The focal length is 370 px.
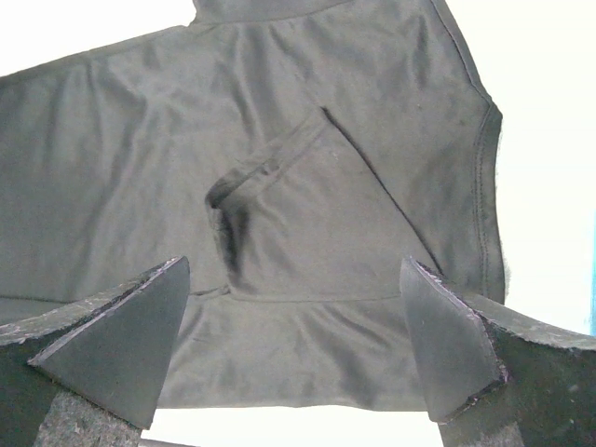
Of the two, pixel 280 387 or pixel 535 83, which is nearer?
pixel 535 83

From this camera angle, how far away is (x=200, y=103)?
1.017 feet

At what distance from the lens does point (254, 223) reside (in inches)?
11.93

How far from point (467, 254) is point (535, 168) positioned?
73mm

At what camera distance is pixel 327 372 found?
0.294m

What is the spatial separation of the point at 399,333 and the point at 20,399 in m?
0.251

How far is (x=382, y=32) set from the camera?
10.45 inches

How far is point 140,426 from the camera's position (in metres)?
0.107

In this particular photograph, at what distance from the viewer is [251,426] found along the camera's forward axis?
0.316 metres

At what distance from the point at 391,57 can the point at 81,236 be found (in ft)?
1.067

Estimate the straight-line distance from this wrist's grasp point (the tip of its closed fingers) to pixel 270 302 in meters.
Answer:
0.163

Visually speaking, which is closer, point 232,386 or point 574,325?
point 574,325

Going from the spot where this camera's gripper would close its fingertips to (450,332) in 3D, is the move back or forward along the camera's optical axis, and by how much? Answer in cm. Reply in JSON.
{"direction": "back", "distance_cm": 5.3}

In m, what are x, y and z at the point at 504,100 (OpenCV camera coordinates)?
(0.135, -0.083, 0.246)

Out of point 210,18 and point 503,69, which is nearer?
point 503,69

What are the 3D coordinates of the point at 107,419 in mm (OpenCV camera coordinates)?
(-49, 49, 90)

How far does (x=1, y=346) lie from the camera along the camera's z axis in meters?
0.061

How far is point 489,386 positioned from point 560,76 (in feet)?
0.796

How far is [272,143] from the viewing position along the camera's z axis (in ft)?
0.966

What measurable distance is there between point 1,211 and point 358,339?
39.0cm

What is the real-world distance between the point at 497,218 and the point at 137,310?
0.235 m

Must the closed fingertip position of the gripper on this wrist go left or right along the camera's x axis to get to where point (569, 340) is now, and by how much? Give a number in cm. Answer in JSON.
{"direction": "right", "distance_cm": 5.5}

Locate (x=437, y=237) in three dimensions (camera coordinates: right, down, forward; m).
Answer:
(0.095, 0.011, 0.264)

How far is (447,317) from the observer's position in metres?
0.098

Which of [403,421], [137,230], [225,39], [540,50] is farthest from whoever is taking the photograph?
[137,230]

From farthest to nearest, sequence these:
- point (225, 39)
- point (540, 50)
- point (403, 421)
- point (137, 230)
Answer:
point (137, 230)
point (225, 39)
point (403, 421)
point (540, 50)

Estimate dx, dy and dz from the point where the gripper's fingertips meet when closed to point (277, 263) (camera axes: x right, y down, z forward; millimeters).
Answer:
(-18, 15, 150)
